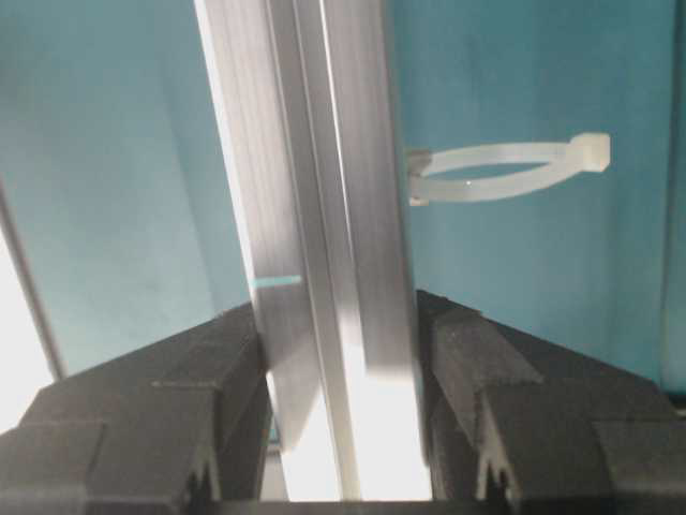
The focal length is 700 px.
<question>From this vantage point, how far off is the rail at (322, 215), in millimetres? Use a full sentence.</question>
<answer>From where the picture was taken, the rail at (322, 215) is about 121 millimetres away.</answer>
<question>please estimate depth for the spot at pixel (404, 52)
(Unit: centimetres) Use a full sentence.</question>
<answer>The distance from the camera to the spot at pixel (404, 52) is 45.2 centimetres.</answer>
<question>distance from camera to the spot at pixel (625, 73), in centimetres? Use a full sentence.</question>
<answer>The camera is separated from the spot at pixel (625, 73) by 45.1 centimetres.</answer>
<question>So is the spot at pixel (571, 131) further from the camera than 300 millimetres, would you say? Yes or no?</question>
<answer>Yes.</answer>
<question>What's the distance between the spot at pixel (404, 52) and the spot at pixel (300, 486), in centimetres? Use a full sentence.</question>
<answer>A straight line from the spot at pixel (404, 52) to the spot at pixel (300, 486) would be 36.7 centimetres long.</answer>
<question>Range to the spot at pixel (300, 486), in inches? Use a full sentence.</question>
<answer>The z-distance from the camera to the spot at pixel (300, 486) is 5.4 inches.</answer>
